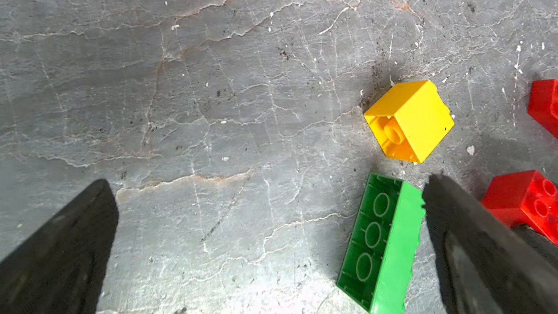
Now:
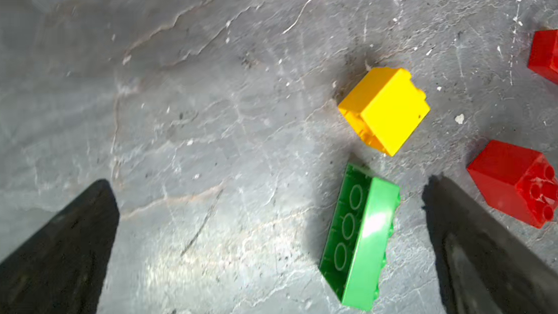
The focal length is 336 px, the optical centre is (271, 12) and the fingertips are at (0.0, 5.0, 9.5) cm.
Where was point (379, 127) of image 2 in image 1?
[410, 131]
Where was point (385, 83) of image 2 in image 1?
[415, 91]
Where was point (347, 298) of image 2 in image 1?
[375, 309]
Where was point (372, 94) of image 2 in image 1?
[403, 99]
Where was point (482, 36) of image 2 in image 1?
[489, 76]
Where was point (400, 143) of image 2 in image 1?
[427, 152]
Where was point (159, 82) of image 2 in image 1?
[201, 54]
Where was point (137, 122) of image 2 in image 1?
[176, 90]
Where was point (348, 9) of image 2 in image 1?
[377, 25]
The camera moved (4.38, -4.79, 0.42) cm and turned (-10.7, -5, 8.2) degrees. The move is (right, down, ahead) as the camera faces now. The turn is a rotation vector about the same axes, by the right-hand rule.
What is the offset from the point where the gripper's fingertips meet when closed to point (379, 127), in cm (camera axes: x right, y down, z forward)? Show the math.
In image 1: (410, 131)
Lens distortion: small
Without the rotation = (410, 131) rotated by (10.7, 5, -8.2) degrees = (450, 45)
Shift in y = 45 - 127 = -82 px
Pixels from centre = 45 - 12 = 33 px
Depth = (focal length × move down - pixels from centre × move ahead) / shift = (336 × (-4.79) - 33 × 0.42) / (-82) = (-1609.44 - 13.86) / (-82) = -1623.3 / (-82) = 19.8 cm
Right of the camera ≈ 6.4 cm
Down from the camera ≈ 6.4 cm
From the fingertips = (right, down, depth) - fingertips = (6.4, 6.4, 19.8) - (0.0, 5.0, 9.5) = (6.4, 1.4, 10.3) cm
Between the fingers? no
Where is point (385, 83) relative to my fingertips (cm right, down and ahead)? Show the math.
In image 1: (415, 91)
Lens distortion: small
Without the rotation = (415, 91) rotated by (10.7, 5, -8.2) degrees = (453, 5)
Shift in y = 5 - 83 = -78 px
Pixels from centre = 5 - 12 = -7 px
Depth = (focal length × move down - pixels from centre × move ahead) / shift = (336 × (-4.79) - (-7) × 0.42) / (-78) = (-1609.44 - (-2.94)) / (-78) = -1606.5 / (-78) = 20.6 cm
Right of the camera ≈ 7.0 cm
Down from the camera ≈ 4.1 cm
From the fingertips = (right, down, depth) - fingertips = (7.0, 4.1, 20.6) - (0.0, 5.0, 9.5) = (7.0, -0.9, 11.1) cm
Between the fingers? no
